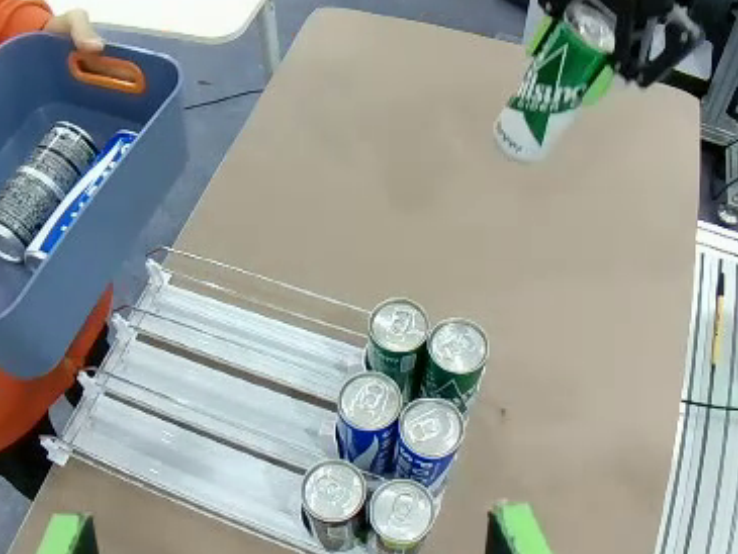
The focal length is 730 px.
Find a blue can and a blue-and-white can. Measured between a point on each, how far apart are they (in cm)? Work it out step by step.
Blue can: pixel (369, 403), depth ≈ 56.9 cm
Blue-and-white can: pixel (433, 427), depth ≈ 55.6 cm
Offset in the image plane ≈ 5.3 cm
Depth offset = 56.9 - 55.6 = 1.3 cm
Total distance = √(offset in the image plane² + depth offset²) = √(5.3² + 1.3²) = 5.5 cm
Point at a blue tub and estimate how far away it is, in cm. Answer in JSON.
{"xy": [19, 316], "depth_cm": 47.1}
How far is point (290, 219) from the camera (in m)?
0.850
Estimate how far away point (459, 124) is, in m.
0.916
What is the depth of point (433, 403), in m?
0.567
